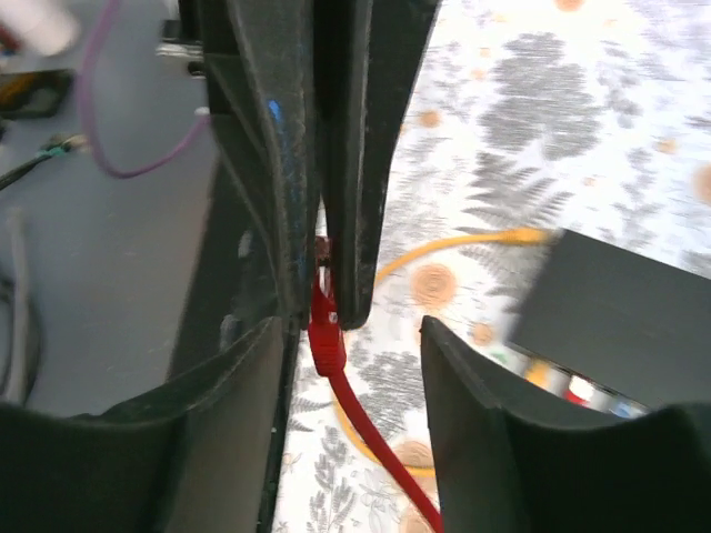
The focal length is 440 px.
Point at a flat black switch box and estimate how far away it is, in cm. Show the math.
Pixel: (621, 305)
Opposite edges: (603, 386), (648, 259)
Size in the image = sqrt((648 - 603)^2 + (386 - 259)^2) = 135 px
Actual size ≈ 9.7 cm
Distance = focal length * actual size / size in the image = 440 * 9.7 / 135 = 31.6 cm
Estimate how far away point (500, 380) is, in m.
0.09
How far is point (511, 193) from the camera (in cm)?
38.2
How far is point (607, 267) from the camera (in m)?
0.32
